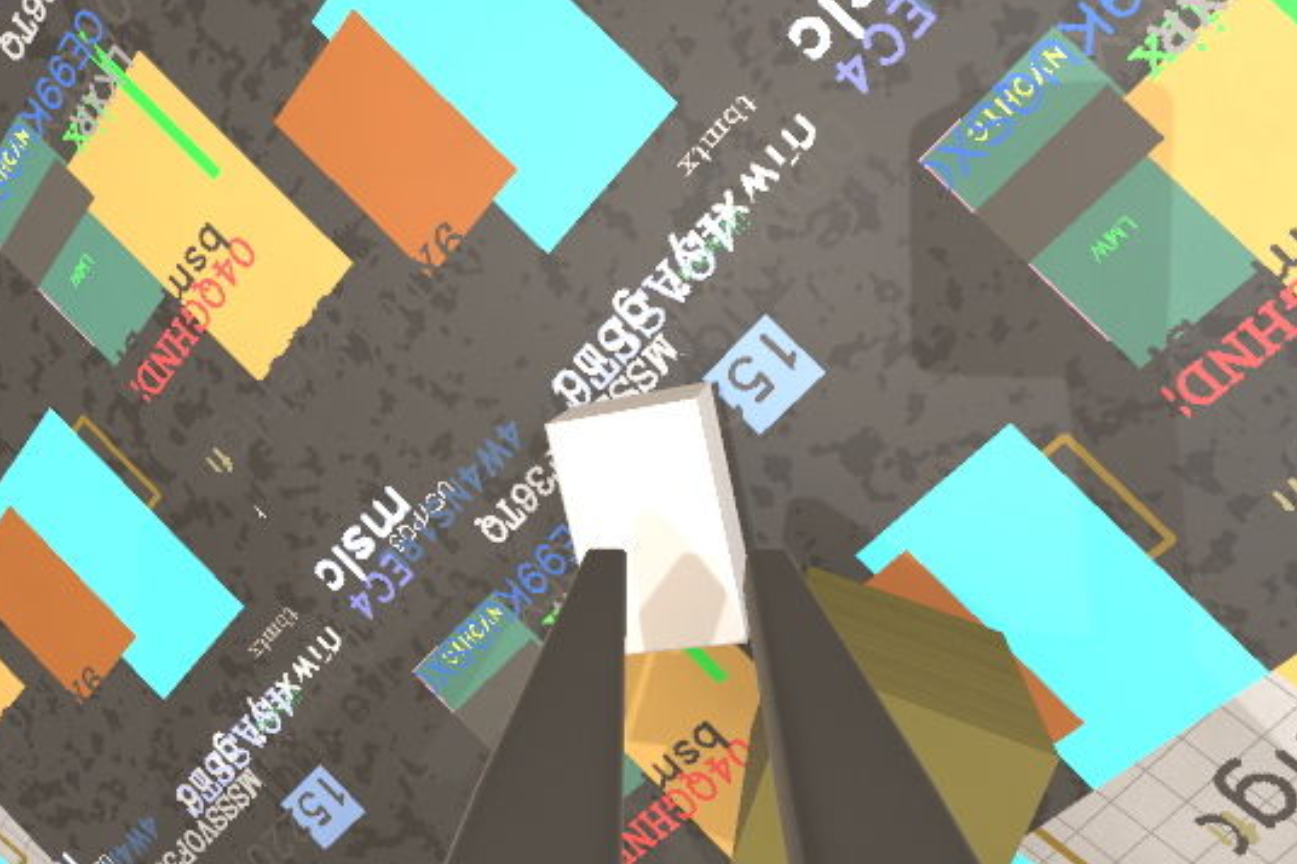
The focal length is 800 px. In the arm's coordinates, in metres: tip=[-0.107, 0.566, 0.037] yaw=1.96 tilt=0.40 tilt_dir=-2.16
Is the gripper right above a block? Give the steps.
Block: at (656, 511)
Spot straight below the gripper: (701, 532)
Offset right in the picture ~ -0.009 m
Offset up in the picture ~ 0.004 m
Picture right, in the arm's axes = (cos(yaw), sin(yaw)) = (cos(1.96), sin(1.96)) = (-0.379, 0.925)
Picture up, in the arm's axes = (-sin(yaw), cos(yaw)) = (-0.925, -0.379)
Move = offset right * picture right + offset up * picture up = -0.009 * (-0.379, 0.925) + 0.004 * (-0.925, -0.379) = (0.000, -0.010) m
Target = tip + move = (-0.107, 0.566) + (0.000, -0.010) = (-0.107, 0.556) m
Length of the move = sqrt(0.000**2 + (-0.010)**2) = 0.010 m
Lined up (within 0.02 m)? 0.010 < 0.02, so yes
